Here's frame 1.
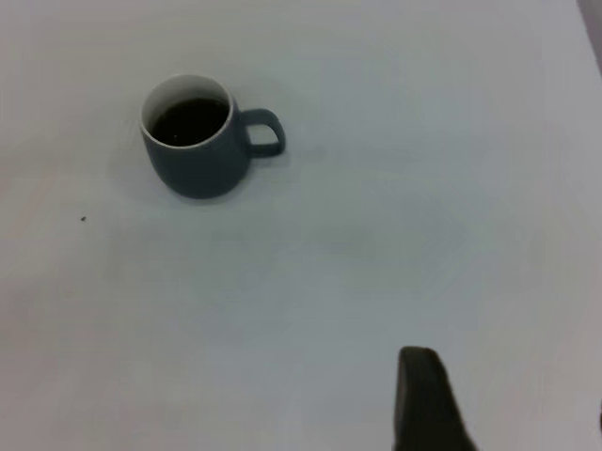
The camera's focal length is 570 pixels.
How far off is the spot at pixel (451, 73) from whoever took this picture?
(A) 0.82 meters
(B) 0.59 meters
B

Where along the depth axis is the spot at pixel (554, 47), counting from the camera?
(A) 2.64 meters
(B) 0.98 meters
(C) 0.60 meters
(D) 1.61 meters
C

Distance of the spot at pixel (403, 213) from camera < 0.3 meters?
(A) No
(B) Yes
A

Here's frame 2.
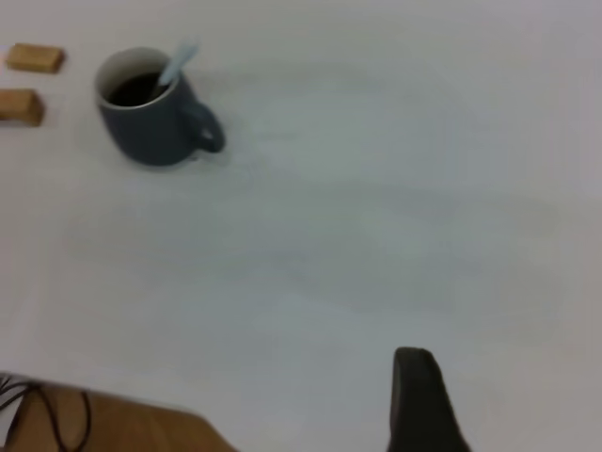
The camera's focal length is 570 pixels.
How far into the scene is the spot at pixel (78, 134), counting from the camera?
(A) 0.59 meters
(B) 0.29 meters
A

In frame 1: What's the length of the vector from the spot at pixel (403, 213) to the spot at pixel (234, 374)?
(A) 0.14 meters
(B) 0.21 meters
B

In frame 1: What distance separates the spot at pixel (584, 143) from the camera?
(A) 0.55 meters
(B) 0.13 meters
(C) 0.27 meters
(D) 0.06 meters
A

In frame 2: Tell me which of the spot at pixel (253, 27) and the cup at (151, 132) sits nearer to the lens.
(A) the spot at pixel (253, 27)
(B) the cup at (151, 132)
B

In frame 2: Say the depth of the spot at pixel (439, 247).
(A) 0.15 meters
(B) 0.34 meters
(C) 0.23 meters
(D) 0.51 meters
D

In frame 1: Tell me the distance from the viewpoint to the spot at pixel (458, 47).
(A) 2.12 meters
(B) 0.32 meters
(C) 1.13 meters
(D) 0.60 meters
D

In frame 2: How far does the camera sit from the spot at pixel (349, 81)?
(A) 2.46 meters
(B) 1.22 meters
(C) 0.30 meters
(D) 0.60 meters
D

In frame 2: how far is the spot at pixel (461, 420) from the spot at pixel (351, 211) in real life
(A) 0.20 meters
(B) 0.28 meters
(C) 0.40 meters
A

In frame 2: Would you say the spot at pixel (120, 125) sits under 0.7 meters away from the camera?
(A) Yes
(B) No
A

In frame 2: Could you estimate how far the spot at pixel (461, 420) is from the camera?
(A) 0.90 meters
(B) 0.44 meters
B

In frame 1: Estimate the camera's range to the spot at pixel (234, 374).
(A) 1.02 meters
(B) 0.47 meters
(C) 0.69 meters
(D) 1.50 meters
B

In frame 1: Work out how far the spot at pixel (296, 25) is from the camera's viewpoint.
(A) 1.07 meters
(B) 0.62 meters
B

